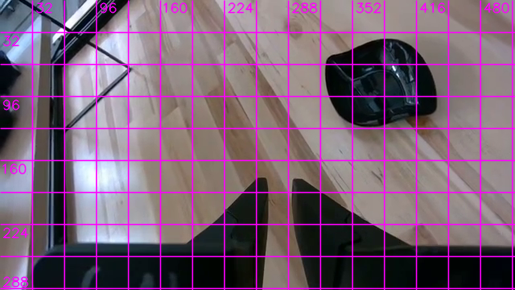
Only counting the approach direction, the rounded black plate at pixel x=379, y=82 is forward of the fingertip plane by 15.5 centimeters.
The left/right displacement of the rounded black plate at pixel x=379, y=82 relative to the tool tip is 10.3 centimeters right.
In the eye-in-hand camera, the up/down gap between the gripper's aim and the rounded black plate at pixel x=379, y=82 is 2.9 centimeters up.
